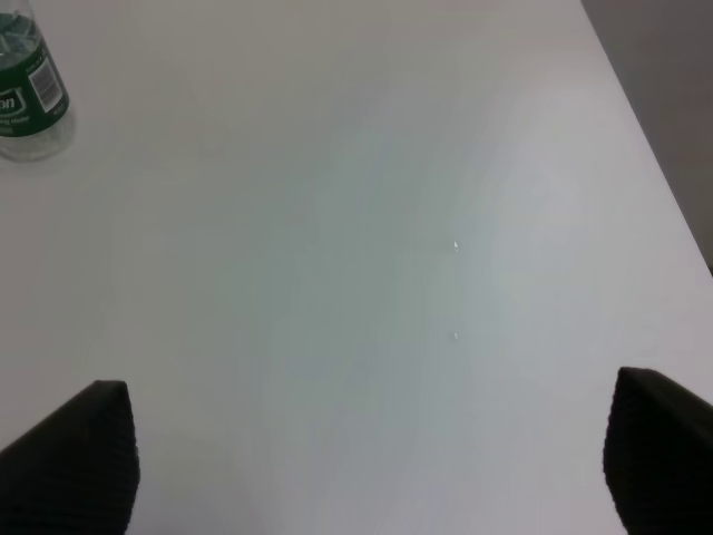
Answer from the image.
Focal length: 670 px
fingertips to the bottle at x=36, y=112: 0.40 meters.
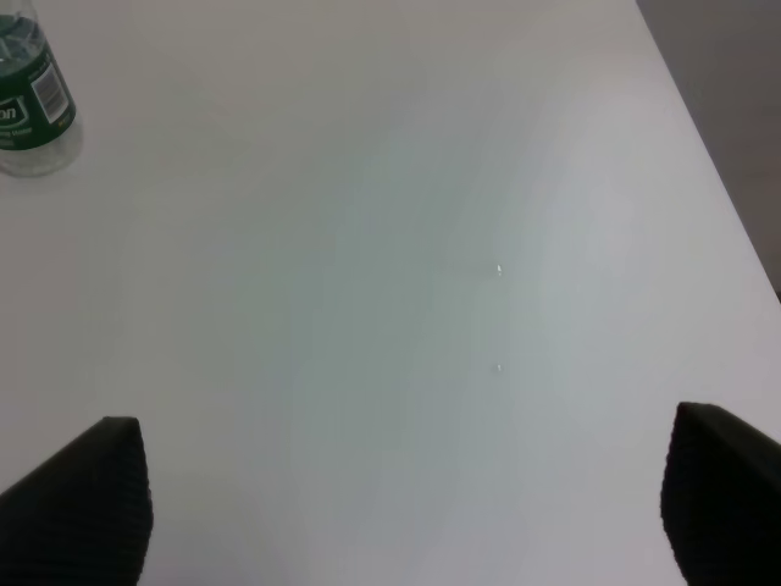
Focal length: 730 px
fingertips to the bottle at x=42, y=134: 0.40 meters.
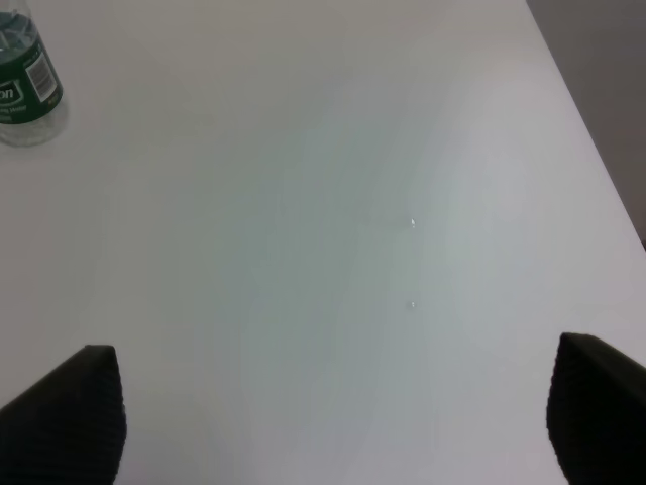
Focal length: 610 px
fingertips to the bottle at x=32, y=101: 0.40 meters.
